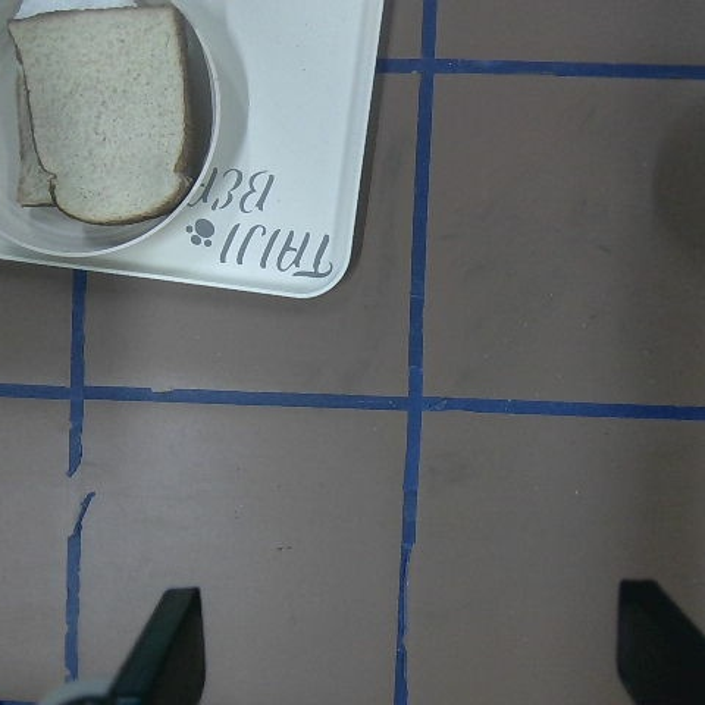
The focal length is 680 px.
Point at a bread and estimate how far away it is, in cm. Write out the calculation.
Location: (106, 77)
Opposite edges: (31, 121), (190, 110)
Apparent span = sqrt((190 - 31)^2 + (121 - 110)^2) = 159 px
Actual span ≈ 10.6 cm
Distance from the camera = focal length * actual span / apparent span = 680 * 10.6 / 159 = 45.3 cm
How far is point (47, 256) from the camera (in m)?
0.496
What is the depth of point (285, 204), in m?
0.488
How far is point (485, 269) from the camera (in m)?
0.486
